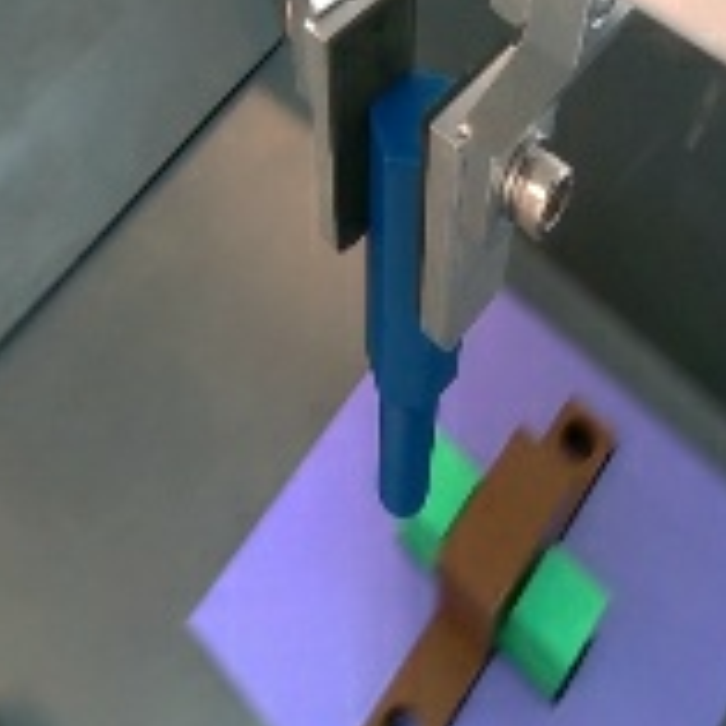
Camera-to-point (201,145) range?
57.0 cm.
please estimate depth for point (709,404)
45.5 cm.
the depth at point (131,645)?
43.4 cm.
What's the z-distance of point (117,635) from the camera?
43.7 cm.
Depth estimate for point (191,427), please.
48.3 cm.
In this image, is point (215,256) over 90 cm away from the camera? (Y/N)
N.
Estimate the distance between the camera and point (589,270).
48.4 cm.
